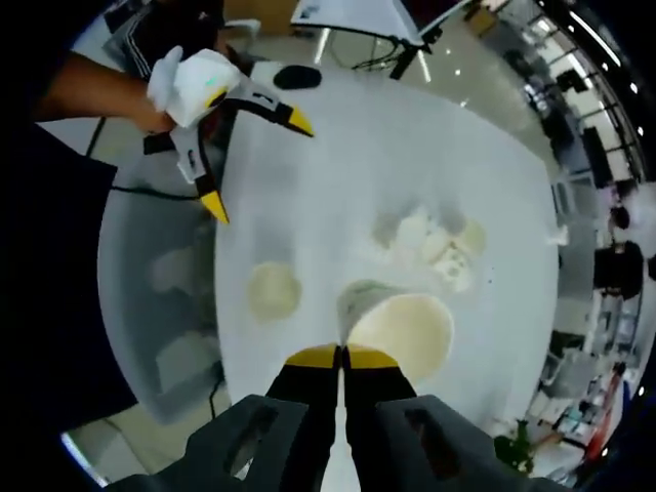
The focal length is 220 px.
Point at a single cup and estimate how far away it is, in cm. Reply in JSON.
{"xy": [275, 289], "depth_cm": 26.3}
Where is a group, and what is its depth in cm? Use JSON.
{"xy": [436, 241], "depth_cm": 33.8}
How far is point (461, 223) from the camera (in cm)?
42.9
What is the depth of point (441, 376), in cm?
40.1
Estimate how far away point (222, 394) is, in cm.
29.6
